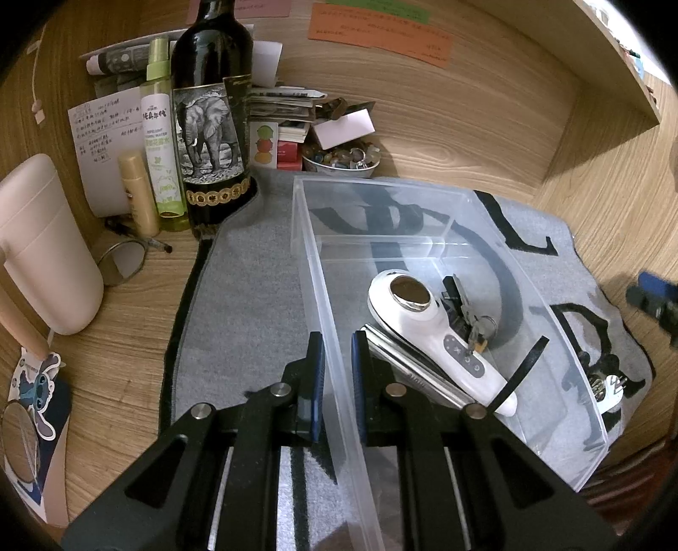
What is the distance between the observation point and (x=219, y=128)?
0.16m

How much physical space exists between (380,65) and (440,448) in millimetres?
412

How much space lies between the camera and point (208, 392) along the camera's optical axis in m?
0.14

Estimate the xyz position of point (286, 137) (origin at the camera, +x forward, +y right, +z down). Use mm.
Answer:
(255, -58, -150)

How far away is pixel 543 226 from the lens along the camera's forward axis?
1.235ft

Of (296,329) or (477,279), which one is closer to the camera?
(296,329)

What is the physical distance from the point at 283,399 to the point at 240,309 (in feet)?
0.43

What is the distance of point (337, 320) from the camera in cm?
19.5

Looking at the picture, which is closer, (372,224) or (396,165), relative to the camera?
(372,224)

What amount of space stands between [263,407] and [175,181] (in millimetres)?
242

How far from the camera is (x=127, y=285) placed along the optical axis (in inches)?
7.58

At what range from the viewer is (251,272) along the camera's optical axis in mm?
212

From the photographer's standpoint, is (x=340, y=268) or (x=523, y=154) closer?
(x=340, y=268)

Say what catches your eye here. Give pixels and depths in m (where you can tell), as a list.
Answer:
- pink jug (43, 246)
- green spray bottle (159, 140): 0.177 m
- grey mat (245, 296): 0.197 m
- dark wine bottle (211, 118): 0.154 m
- small tan tube (139, 195): 0.202 m
- wooden bench (466, 126): 0.355 m

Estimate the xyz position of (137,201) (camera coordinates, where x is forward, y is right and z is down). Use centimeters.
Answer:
(20.6, -21.2, -7.6)

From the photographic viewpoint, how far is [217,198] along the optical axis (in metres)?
0.21

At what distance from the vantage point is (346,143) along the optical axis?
1.033 ft

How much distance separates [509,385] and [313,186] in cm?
20.2
